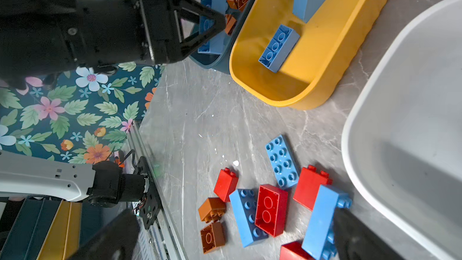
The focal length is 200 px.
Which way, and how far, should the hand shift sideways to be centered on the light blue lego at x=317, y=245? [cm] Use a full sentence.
To line the gripper up with the light blue lego at x=317, y=245, it needs to move 8.5 cm to the right.
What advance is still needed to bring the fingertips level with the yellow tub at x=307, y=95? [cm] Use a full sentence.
The forward distance from the fingertips along the approach axis to the yellow tub at x=307, y=95 is 12.8 cm.
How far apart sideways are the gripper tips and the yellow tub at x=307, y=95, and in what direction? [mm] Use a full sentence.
In the left-right direction, the yellow tub at x=307, y=95 is displaced from the claw by 80 mm to the right.
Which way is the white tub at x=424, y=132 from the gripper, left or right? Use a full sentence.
To reach the white tub at x=424, y=132, the hand has to go right.
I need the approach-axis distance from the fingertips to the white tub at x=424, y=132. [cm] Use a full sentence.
The along-axis distance from the fingertips to the white tub at x=424, y=132 works out to 9.1 cm.
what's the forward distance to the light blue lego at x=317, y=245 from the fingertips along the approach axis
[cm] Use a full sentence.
The light blue lego at x=317, y=245 lies ahead of the gripper tips, along the gripper axis, by 5.5 cm.
